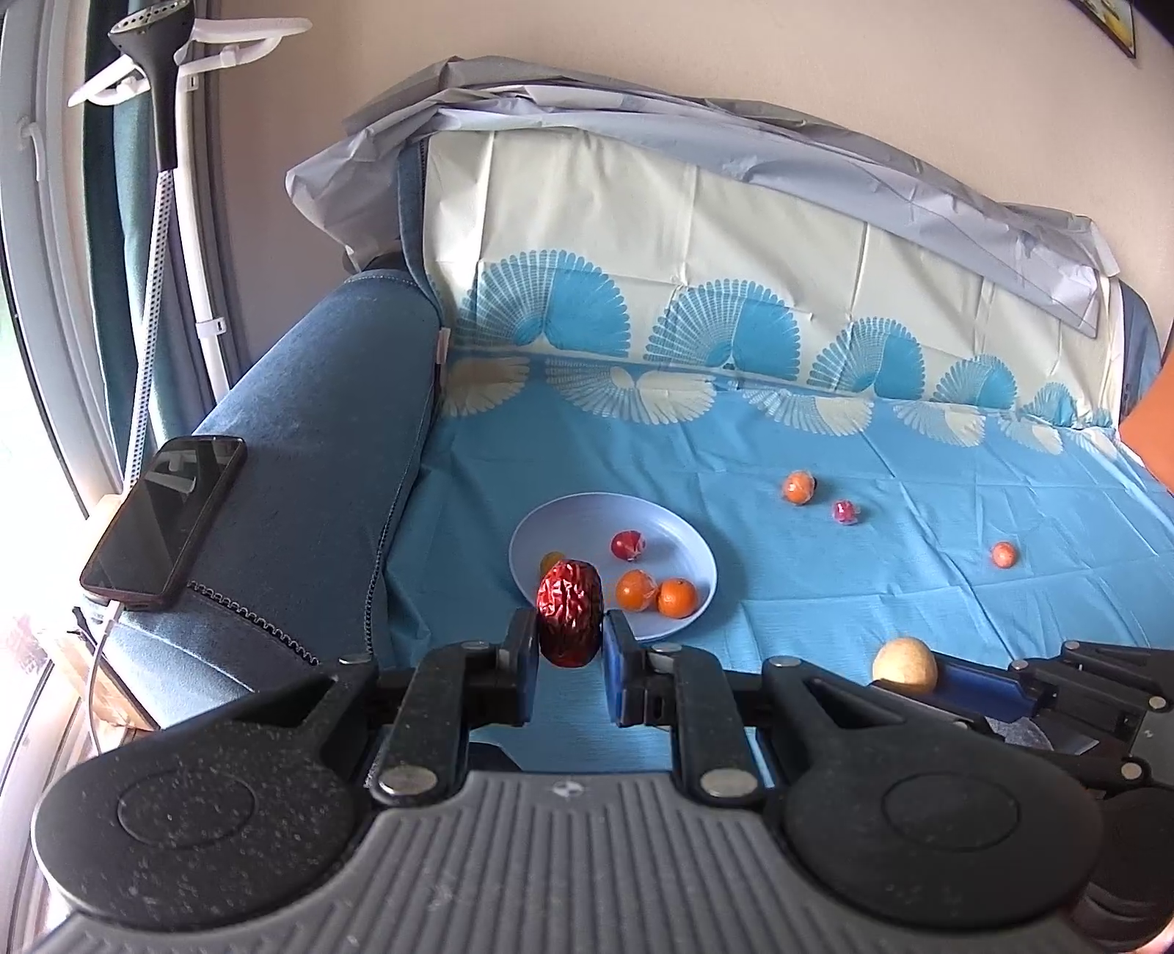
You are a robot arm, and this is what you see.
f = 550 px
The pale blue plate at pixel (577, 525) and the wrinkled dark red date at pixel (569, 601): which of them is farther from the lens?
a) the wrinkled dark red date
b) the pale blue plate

b

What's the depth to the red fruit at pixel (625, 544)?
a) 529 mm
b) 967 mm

a

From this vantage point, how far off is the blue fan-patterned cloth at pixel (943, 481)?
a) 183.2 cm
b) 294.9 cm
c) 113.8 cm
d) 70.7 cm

d

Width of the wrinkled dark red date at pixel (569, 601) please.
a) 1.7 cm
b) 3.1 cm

a

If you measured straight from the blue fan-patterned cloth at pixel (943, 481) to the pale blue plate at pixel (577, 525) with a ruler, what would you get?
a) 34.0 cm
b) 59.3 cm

b

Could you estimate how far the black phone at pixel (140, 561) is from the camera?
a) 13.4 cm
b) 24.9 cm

b

